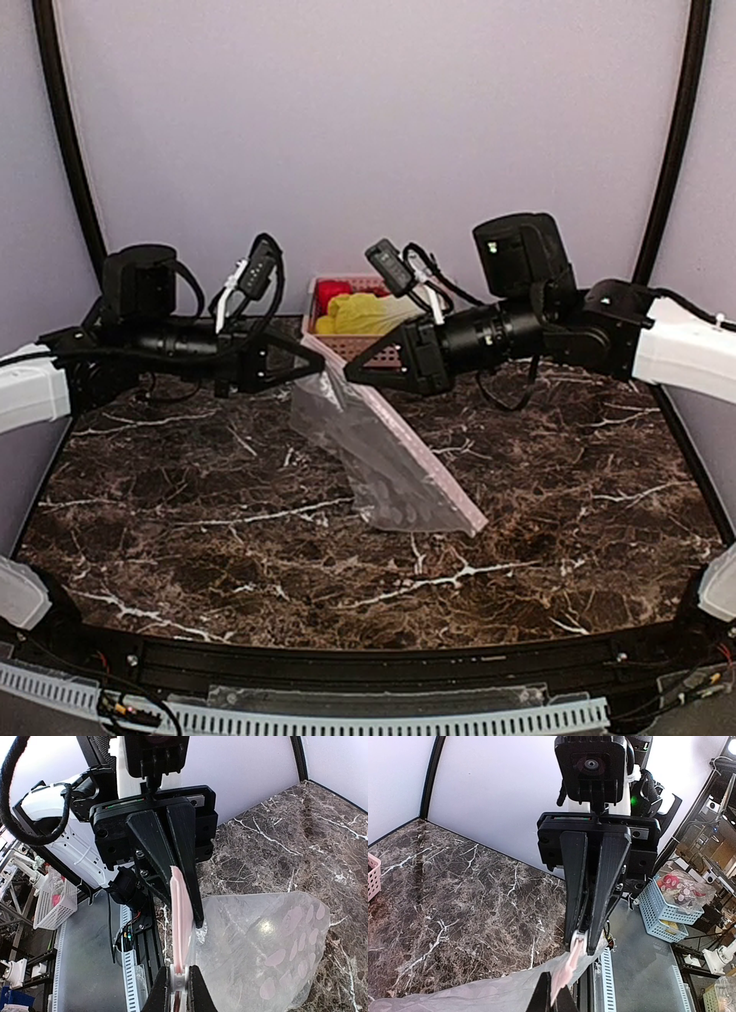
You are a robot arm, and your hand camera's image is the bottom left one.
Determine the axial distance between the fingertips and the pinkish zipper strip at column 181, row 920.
1.6 cm ahead.
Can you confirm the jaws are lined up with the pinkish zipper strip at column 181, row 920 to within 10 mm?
No
